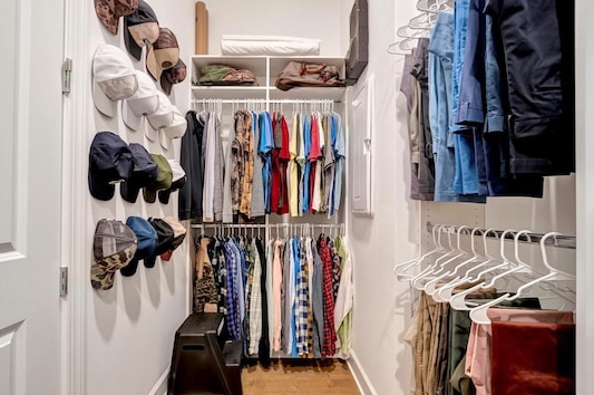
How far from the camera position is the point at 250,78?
237 centimetres

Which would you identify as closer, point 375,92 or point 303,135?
point 375,92

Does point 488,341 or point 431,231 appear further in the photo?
point 431,231

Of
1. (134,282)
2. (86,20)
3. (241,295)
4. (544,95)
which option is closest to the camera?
(544,95)

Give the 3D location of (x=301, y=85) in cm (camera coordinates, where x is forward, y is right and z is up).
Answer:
(232, 3, 85)

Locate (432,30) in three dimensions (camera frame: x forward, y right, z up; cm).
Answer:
(108, 46, 57)

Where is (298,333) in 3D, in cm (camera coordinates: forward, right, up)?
(214, 0, -99)

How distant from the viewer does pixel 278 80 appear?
231cm

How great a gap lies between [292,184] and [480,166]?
1.49 metres

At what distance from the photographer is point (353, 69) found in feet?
6.75

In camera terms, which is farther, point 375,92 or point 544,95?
point 375,92

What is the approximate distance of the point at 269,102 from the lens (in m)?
2.39

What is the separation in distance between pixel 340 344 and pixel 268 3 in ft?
9.51

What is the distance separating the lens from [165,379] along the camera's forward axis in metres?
1.74

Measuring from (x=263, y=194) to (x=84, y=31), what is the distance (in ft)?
4.49

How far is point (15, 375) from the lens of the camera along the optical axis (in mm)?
775

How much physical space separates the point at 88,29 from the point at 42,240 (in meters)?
0.77

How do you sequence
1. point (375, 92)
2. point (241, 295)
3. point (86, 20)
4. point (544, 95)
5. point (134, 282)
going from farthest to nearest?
point (241, 295) → point (375, 92) → point (134, 282) → point (86, 20) → point (544, 95)

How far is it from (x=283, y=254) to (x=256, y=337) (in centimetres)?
62

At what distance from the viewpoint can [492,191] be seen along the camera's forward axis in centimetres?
81

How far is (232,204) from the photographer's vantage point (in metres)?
2.21

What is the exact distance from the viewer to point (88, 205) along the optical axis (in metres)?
1.07

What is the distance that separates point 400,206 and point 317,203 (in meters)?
0.84
